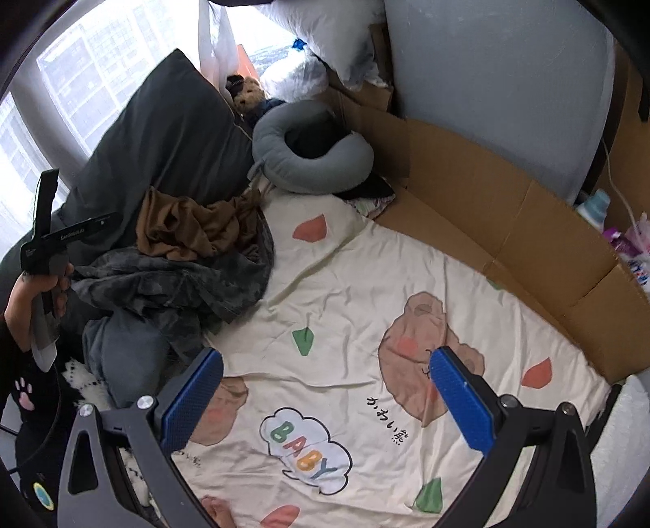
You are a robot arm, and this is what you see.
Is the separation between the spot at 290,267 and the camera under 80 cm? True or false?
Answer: True.
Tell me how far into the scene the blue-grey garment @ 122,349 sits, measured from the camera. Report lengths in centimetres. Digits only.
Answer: 37.6
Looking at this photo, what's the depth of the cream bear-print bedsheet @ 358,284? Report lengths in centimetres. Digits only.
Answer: 47.8
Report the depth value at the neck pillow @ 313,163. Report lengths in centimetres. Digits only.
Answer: 49.8
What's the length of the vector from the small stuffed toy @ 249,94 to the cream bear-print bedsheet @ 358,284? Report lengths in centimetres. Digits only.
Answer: 54.3
